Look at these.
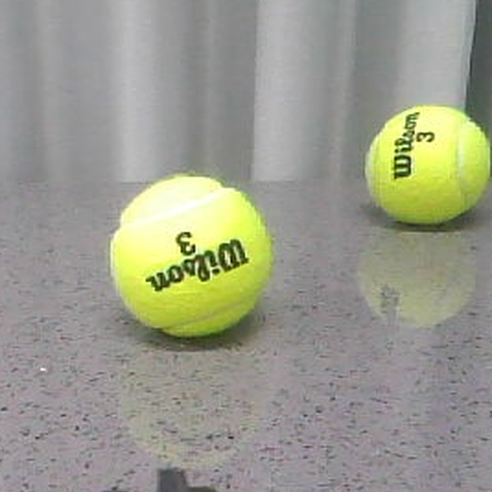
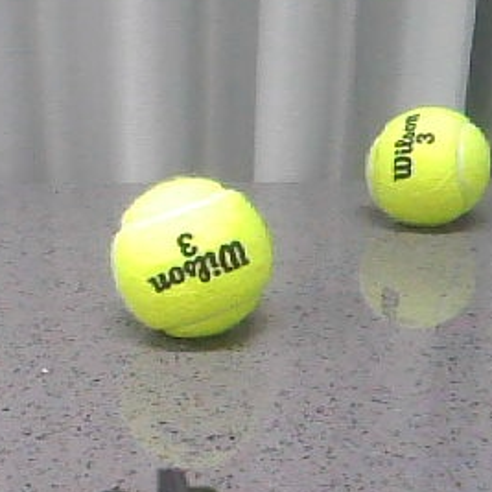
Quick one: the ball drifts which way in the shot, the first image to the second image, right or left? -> left
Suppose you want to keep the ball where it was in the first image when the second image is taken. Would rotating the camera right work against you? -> yes
